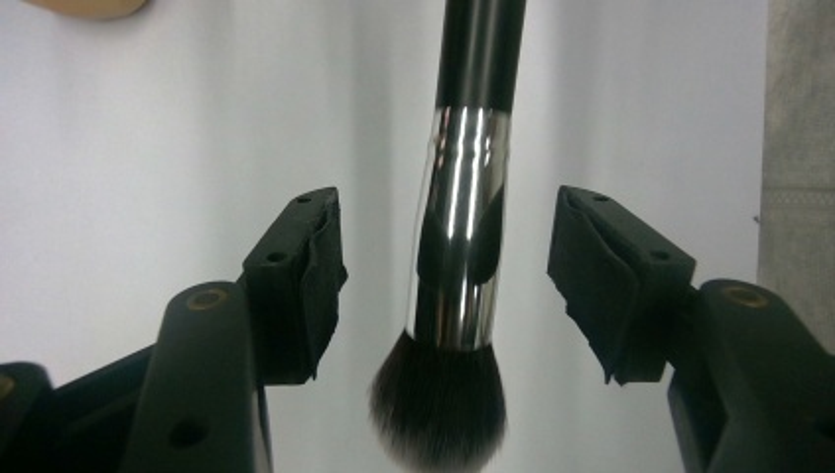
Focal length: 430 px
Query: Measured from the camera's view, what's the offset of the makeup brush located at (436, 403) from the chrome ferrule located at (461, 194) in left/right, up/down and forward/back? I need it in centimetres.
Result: left by 0.5 centimetres, down by 4.9 centimetres, forward by 0.6 centimetres
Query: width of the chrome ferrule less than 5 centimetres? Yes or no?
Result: yes
